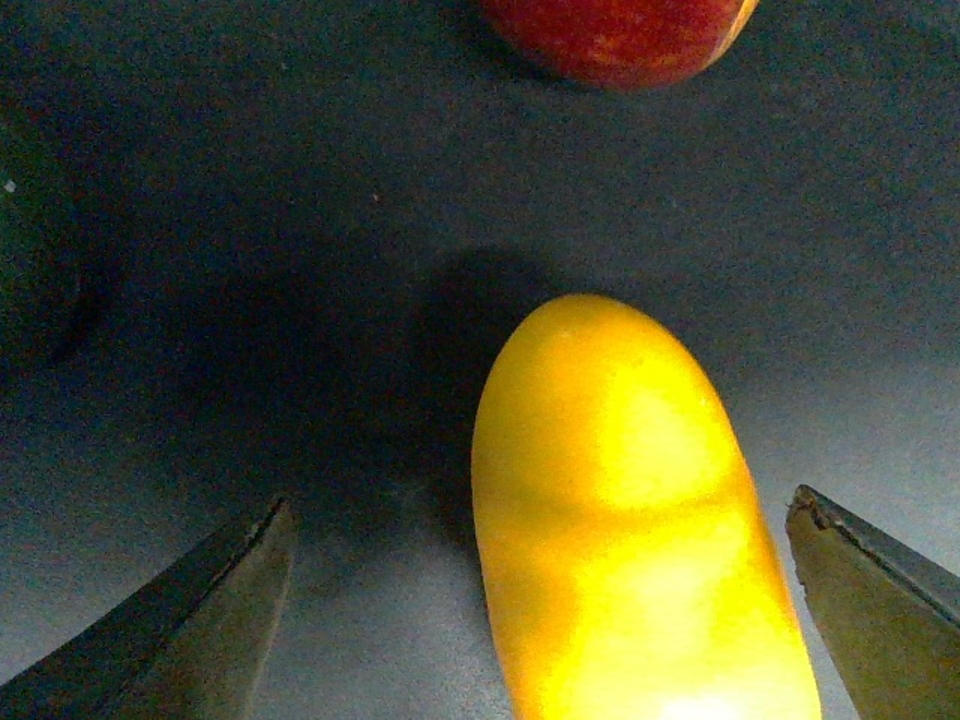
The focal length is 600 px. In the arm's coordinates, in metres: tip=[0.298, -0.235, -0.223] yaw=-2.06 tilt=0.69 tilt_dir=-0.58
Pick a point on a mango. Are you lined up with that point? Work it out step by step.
Mango: at (630, 525)
Going straight down, the gripper lands at: (524, 500)
Gap right in the picture ≈ 0.017 m
Gap up in the picture ≈ -0.004 m
Picture right, in the arm's axes = (cos(yaw), sin(yaw)) = (cos(-2.06), sin(-2.06)) = (-0.470, -0.883)
Picture up, in the arm's axes = (-sin(yaw), cos(yaw)) = (0.883, -0.470)
Move = gap right × picture right + gap up × picture up = 0.017 × (-0.470, -0.883) + (-0.004) × (0.883, -0.470) = (-0.012, -0.013) m
New position = tip + move = (0.298, -0.235) + (-0.012, -0.013) = (0.286, -0.248) m
Distance to move = √((-0.012)² + (-0.013)²) = 0.018 m
Lined up (within 0.02 m)? 0.018 < 0.02, so yes
